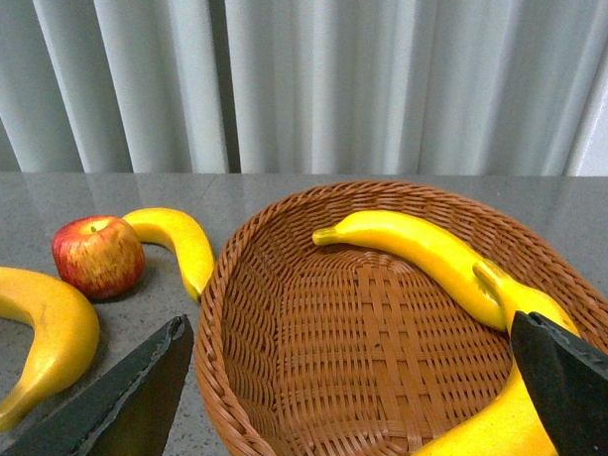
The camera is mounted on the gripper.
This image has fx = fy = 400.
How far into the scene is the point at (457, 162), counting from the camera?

The depth of the point at (457, 162) is 632 mm.

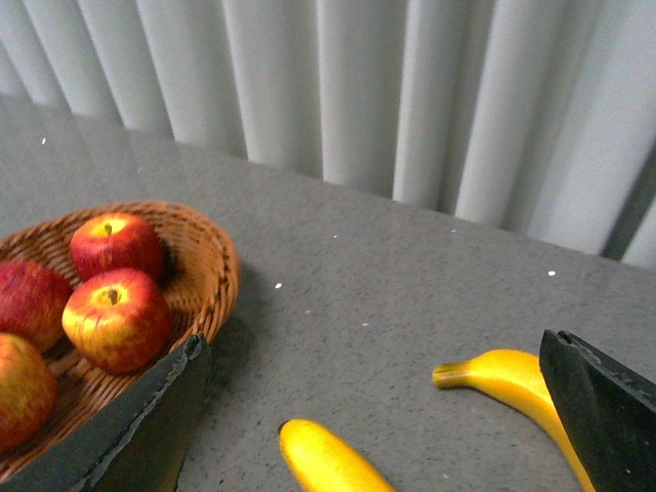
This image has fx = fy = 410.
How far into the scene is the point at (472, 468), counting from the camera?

The depth of the point at (472, 468) is 256 mm.

